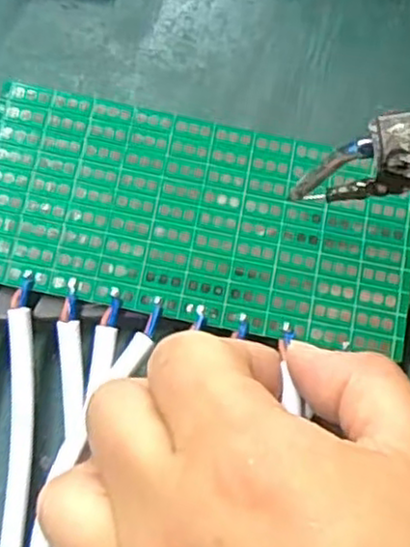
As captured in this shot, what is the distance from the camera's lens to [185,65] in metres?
0.255

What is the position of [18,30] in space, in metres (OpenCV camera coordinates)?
(-0.070, -0.091, 0.257)

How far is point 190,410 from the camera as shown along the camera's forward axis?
0.517 ft

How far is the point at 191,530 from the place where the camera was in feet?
0.480

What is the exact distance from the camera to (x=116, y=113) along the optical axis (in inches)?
8.43

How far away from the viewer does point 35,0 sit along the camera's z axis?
26.3 cm

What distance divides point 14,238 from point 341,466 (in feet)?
0.373

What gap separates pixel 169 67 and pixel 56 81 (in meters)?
0.042

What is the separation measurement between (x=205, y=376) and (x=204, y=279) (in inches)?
2.02

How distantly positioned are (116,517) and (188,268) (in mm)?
73

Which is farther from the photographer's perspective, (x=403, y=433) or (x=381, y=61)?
(x=381, y=61)

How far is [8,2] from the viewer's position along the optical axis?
0.263 metres

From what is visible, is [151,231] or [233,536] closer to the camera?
[233,536]

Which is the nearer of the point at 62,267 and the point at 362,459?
the point at 362,459

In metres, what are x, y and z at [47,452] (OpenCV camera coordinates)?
(-0.046, 0.051, 0.208)

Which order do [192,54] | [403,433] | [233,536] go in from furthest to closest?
[192,54], [403,433], [233,536]

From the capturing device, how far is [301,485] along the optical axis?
0.141m

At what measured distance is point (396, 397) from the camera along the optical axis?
0.173 metres

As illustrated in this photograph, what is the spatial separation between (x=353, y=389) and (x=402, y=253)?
0.180 feet

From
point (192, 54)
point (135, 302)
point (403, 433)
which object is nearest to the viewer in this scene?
point (403, 433)

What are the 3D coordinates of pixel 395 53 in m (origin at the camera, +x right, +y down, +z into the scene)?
(0.072, -0.083, 0.260)

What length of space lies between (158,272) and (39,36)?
11.2 cm

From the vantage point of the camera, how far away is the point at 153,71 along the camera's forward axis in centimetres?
25.3
